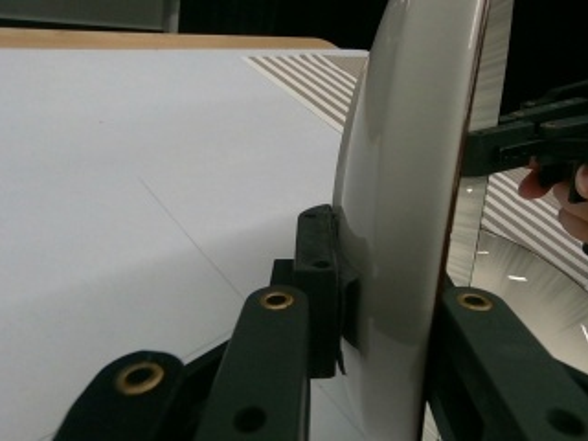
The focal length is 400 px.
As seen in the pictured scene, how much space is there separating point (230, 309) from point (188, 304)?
0.91 inches

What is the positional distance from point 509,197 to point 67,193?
0.412 metres

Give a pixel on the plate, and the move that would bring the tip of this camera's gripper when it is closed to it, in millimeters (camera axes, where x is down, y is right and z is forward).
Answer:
(401,184), offset (-14, 4, -45)

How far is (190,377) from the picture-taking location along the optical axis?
65 millimetres

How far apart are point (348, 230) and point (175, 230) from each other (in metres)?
0.193

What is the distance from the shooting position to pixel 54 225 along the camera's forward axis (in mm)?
237

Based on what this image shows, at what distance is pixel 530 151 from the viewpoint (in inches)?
7.85

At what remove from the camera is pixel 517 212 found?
40.2 cm

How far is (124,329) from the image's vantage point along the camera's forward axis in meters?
0.200

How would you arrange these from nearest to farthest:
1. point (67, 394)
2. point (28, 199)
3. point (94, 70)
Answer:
point (67, 394), point (28, 199), point (94, 70)

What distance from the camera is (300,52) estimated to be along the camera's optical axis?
1.936 ft

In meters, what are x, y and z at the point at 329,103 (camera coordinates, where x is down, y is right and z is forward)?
(-0.140, 0.043, 0.476)

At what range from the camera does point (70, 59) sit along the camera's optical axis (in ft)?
1.286

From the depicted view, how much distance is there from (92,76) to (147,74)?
52mm

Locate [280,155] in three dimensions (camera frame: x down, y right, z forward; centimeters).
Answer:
(-5.9, -1.2, 36.3)

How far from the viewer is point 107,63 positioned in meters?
0.406

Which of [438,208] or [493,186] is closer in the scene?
[438,208]

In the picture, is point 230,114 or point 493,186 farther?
point 493,186
